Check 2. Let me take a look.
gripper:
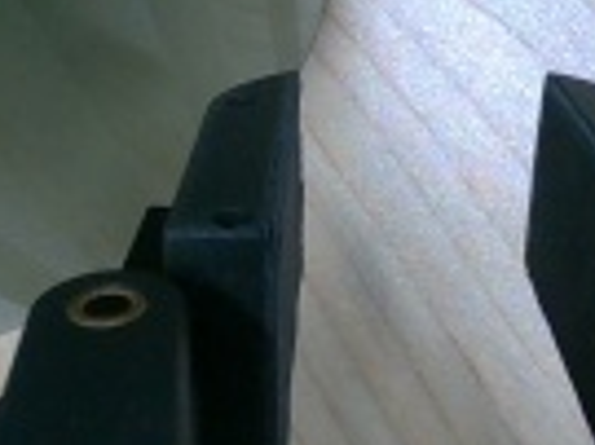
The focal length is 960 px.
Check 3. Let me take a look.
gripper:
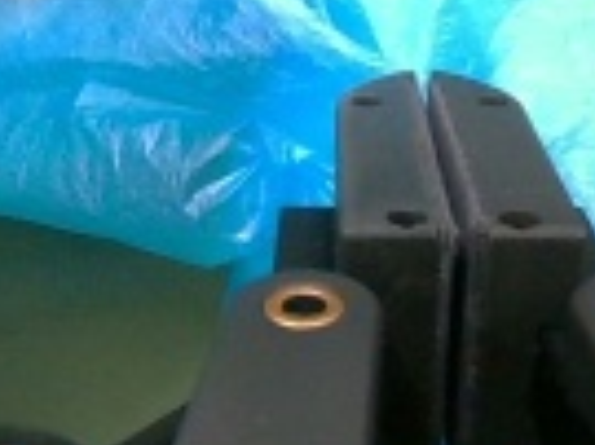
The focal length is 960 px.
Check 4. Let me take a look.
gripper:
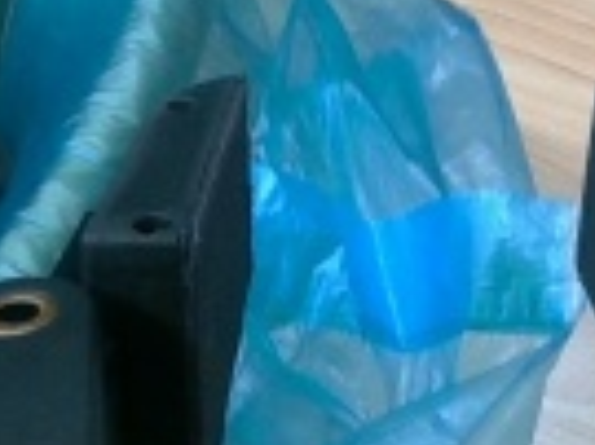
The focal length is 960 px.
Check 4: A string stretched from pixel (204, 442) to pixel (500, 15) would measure 13.5 inches.
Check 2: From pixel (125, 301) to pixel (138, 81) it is 2.0 inches.
